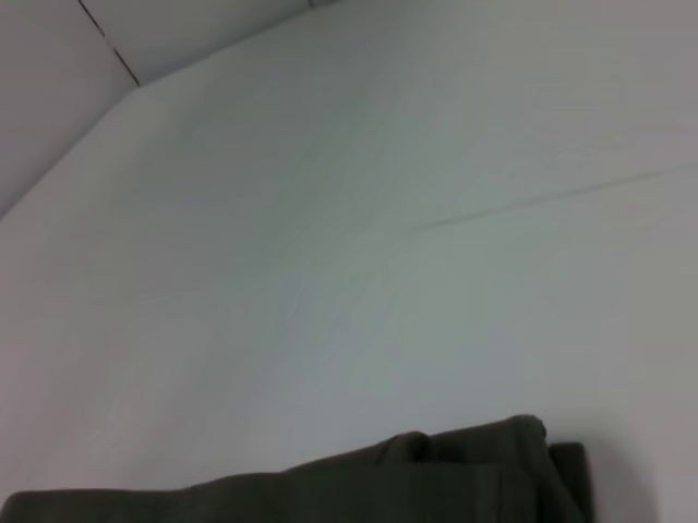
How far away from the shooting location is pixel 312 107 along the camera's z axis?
67.3 cm

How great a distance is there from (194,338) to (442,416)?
208mm

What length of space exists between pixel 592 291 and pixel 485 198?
11.5 cm

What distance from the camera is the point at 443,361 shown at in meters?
0.311

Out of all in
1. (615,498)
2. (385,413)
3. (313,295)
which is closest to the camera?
(615,498)

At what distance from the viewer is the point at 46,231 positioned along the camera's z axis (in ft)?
2.571

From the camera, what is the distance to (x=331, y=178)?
1.718ft

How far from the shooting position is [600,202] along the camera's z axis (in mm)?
345

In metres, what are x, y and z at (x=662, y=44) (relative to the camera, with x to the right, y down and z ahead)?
(0.201, -0.144, 0.437)

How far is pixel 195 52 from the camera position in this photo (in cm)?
105.6

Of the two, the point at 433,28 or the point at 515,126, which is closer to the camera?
the point at 515,126

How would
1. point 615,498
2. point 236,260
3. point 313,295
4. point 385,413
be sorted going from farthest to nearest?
point 236,260 > point 313,295 > point 385,413 > point 615,498

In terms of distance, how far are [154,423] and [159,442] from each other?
0.020 metres

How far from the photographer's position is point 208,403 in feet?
1.221

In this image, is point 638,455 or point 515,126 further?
point 515,126

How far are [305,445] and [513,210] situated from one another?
6.84 inches

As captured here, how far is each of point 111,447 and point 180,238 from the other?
0.763ft

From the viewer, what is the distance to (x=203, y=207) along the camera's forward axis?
60.6 centimetres

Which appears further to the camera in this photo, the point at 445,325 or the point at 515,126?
the point at 515,126

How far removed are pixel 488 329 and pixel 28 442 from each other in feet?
1.044

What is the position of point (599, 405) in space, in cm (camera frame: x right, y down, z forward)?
(9.3, 5.4, 25.4)

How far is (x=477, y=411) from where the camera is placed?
278 millimetres

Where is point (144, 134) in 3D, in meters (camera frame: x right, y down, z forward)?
(-0.286, -0.175, 0.901)
